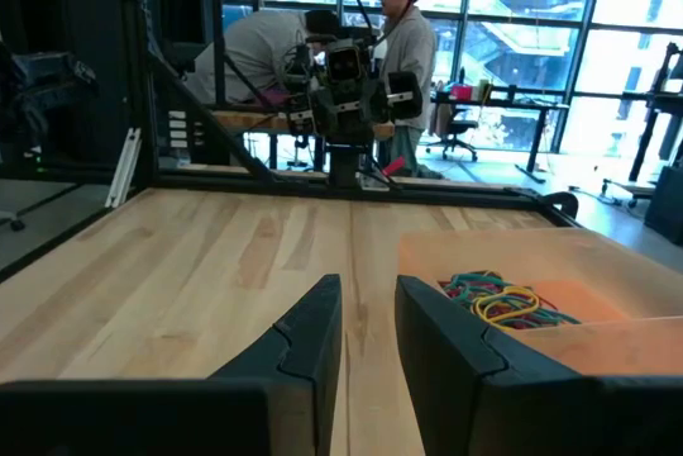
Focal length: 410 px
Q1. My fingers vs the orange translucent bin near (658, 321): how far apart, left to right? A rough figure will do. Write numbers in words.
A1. Twenty-three centimetres to the right

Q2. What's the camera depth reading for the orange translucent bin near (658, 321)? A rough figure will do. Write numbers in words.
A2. Thirty-one centimetres

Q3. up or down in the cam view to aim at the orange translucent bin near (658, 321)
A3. Down

